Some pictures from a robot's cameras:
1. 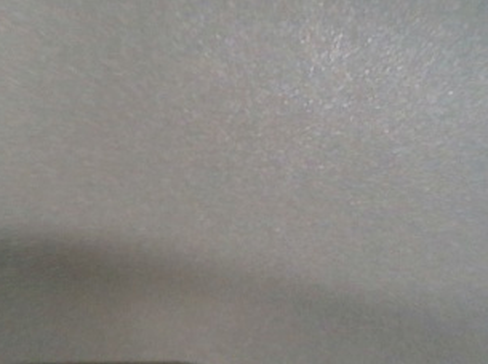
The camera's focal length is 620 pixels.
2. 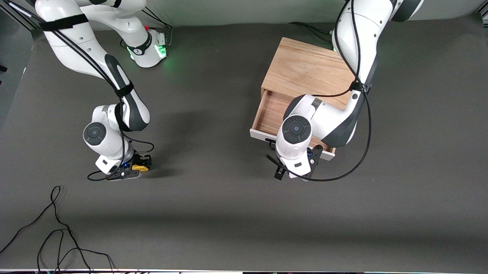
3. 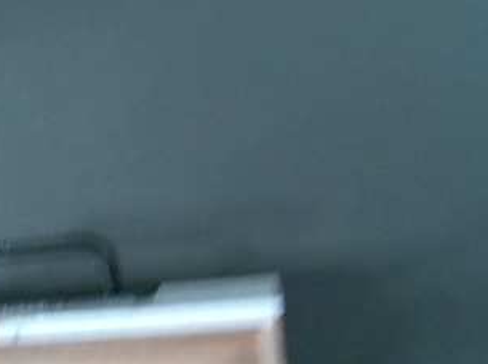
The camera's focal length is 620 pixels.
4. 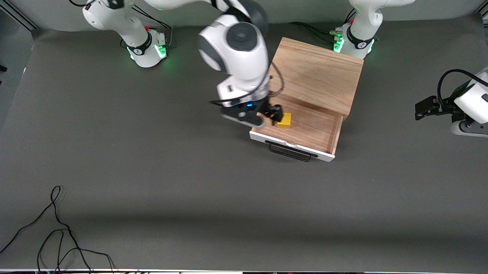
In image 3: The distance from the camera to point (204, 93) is four hundred forty-six millimetres.
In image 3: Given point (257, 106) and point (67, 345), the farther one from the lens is point (257, 106).
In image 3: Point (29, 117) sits four hundred forty-seven millimetres from the camera.
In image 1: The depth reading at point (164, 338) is one hundred seventy millimetres.
